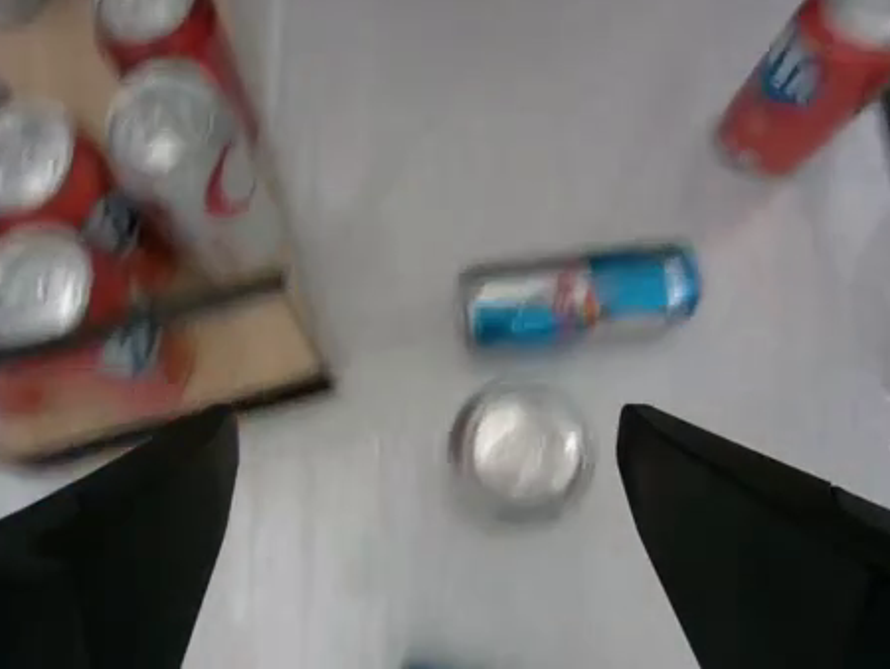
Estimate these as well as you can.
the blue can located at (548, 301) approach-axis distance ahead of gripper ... 25 cm
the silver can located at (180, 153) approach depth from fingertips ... 19 cm
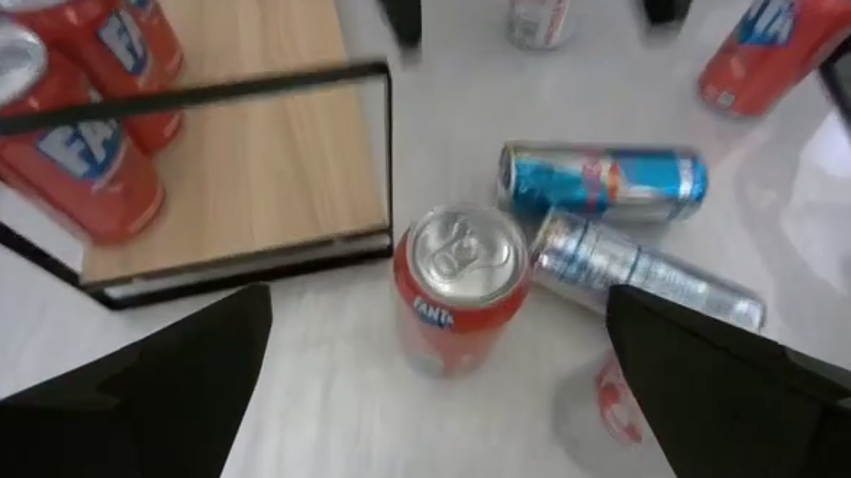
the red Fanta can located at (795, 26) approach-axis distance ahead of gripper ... 26 cm
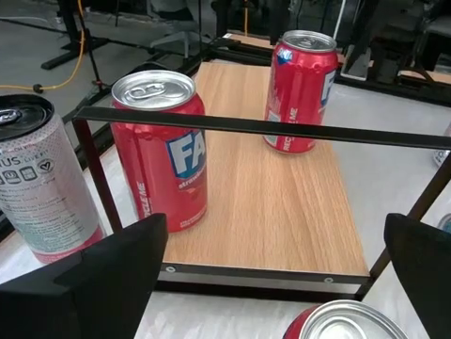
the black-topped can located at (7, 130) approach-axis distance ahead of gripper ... 8 cm
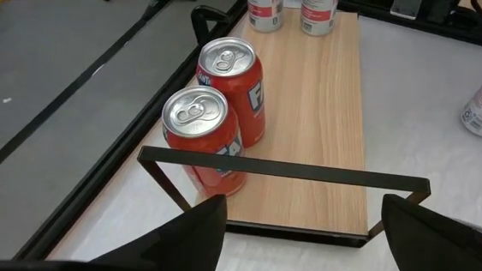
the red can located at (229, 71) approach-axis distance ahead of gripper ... 16 cm
